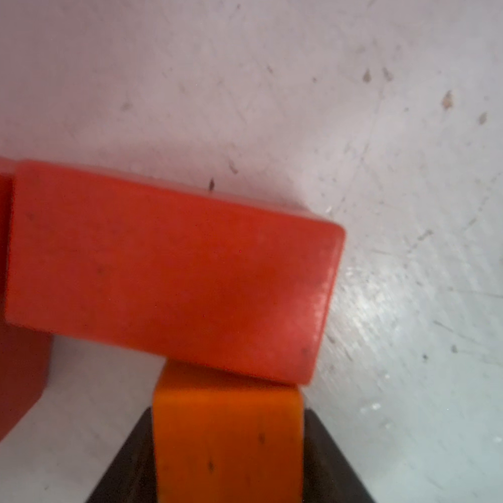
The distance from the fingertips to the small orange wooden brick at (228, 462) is 0.031 m.
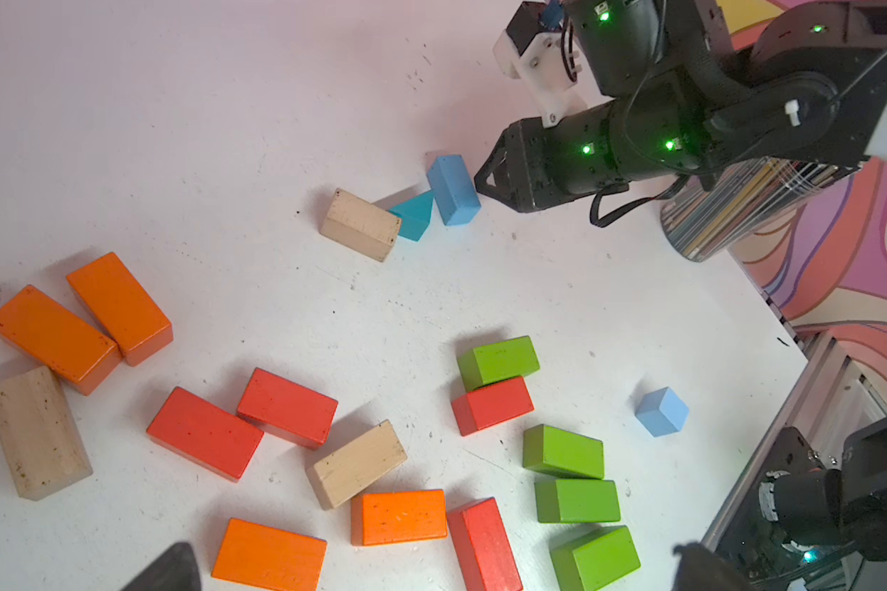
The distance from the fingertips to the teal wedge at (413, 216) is 0.339 m.
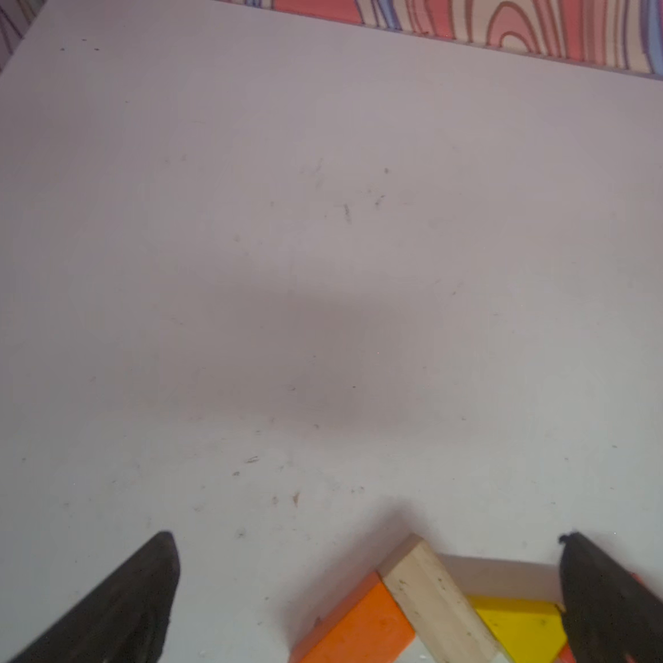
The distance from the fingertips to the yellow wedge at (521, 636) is 0.152 m.
